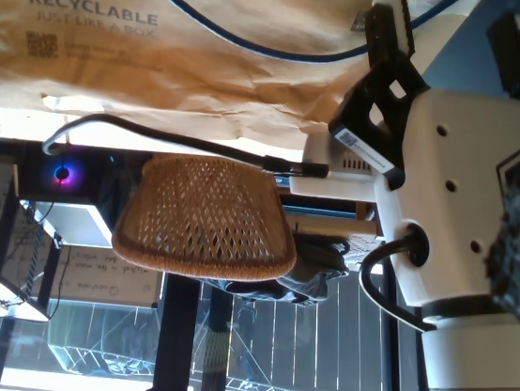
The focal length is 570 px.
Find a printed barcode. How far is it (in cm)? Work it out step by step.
Pixel: (41, 42)
Edges: (27, 44), (57, 44)
Span in the image = 57 - 27 = 30 px
Physical span ≈ 2.3 cm
Distance = focal length × physical span / span in the image = 570 × 2.3 / 30 = 43.7 cm
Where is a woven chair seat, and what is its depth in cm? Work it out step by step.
Pixel: (204, 216)
Edges: (124, 210), (286, 223)
Span in the image = √((286 - 124)² + (223 - 210)²) = 163 px
Physical span ≈ 46.3 cm
Distance = focal length × physical span / span in the image = 570 × 46.3 / 163 = 161.9 cm
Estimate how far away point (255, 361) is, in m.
3.117
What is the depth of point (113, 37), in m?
0.435
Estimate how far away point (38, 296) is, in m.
2.189
